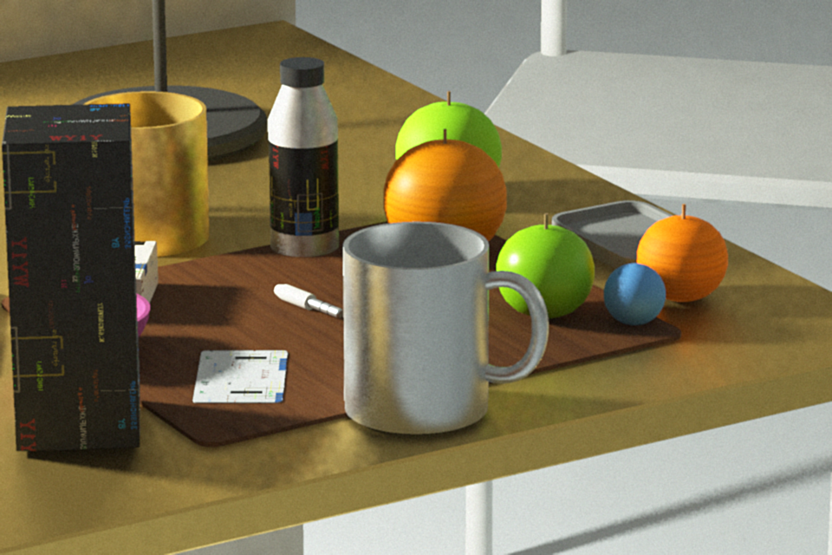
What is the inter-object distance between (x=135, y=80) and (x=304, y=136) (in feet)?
1.54

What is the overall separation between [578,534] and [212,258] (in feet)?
4.52

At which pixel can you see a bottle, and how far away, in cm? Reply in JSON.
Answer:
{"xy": [303, 163], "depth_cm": 220.5}

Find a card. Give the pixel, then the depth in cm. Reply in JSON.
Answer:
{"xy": [240, 376], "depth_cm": 201.7}

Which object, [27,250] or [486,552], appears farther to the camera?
[486,552]

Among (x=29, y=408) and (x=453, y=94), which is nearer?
(x=29, y=408)

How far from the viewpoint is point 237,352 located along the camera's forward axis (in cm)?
205.6

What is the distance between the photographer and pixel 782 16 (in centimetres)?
552.8

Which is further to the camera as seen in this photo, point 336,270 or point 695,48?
point 695,48

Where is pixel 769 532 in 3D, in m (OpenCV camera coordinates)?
(0.382, 0.275, 3.541)

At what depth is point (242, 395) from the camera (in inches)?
78.25

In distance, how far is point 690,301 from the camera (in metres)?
2.15

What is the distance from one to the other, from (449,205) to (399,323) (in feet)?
0.93

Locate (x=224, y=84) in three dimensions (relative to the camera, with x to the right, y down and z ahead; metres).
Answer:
(-0.154, -0.155, 2.628)

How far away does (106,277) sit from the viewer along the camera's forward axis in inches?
73.86

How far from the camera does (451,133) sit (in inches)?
90.86

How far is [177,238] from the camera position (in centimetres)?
224.0

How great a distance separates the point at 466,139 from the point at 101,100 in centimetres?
25.8

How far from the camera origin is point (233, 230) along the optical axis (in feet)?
7.51
